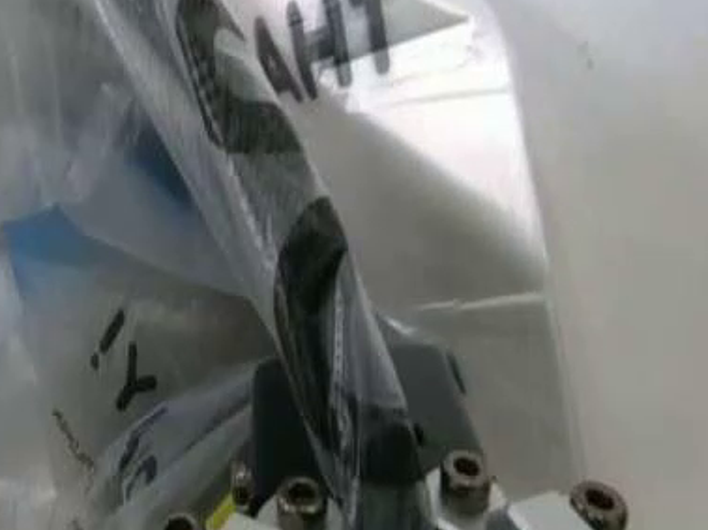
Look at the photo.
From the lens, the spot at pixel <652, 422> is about 36.7 centimeters away.
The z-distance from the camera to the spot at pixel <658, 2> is 30.9 centimeters.
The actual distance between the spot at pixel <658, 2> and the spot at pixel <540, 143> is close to 6.6 centimeters.
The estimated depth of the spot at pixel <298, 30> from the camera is 25.7 centimeters.
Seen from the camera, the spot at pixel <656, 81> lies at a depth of 31.8 centimeters.
